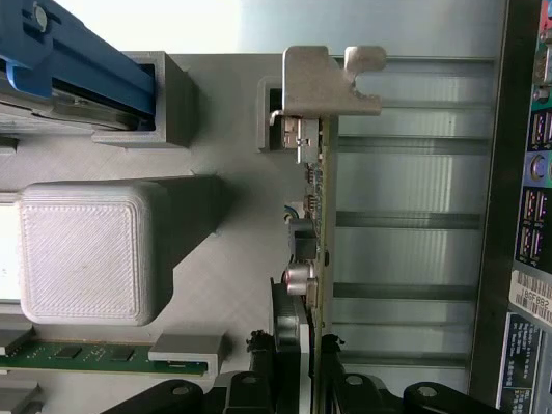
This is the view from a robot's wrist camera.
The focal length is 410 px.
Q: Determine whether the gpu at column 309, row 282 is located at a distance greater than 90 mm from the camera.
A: yes
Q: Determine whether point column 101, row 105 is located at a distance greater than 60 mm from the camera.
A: yes
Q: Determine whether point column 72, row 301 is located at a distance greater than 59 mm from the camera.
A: yes
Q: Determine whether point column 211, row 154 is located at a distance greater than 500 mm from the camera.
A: no
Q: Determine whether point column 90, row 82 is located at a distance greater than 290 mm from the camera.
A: no
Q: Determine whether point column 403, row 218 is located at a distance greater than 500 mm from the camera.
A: no
